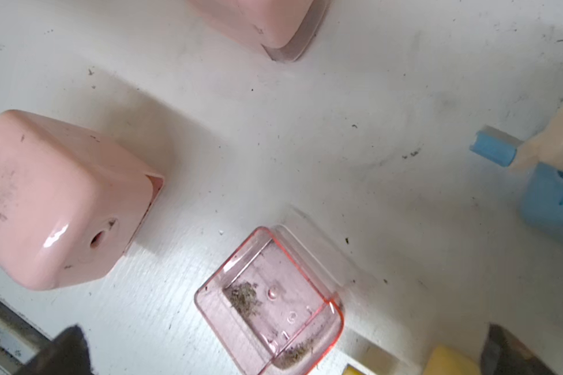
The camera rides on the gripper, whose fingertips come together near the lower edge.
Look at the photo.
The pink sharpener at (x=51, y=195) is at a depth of 0.161 m.
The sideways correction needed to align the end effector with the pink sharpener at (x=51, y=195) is 0.097 m left.
